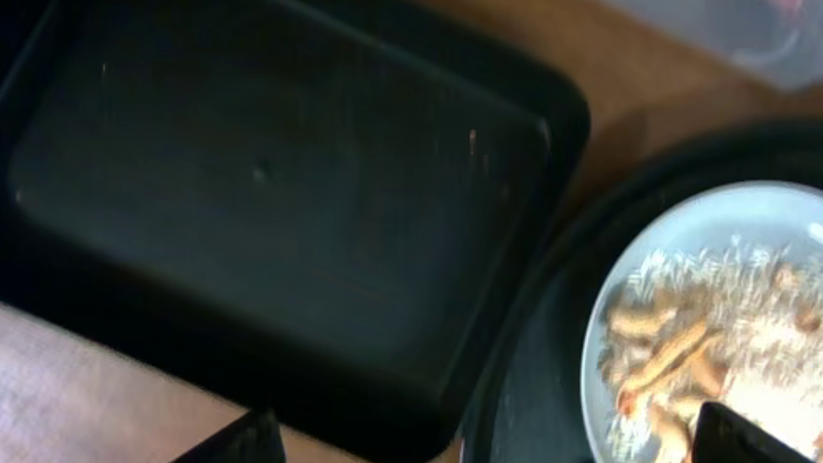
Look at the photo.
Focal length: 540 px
<question>Looking at the picture, are the fingertips to the right or to the left of the plate at (758, 342)?</question>
<answer>left</answer>
<question>Taking the shallow black tray at (275, 175) as the fixed target, in which direction, right or left, must the plate at (758, 342) travel within the frame?</question>
<answer>left</answer>
<question>Which way, up or down in the image, would the shallow black tray at (275, 175) have to slide to end up at the plate at (758, 342)?</question>
<answer>down</answer>
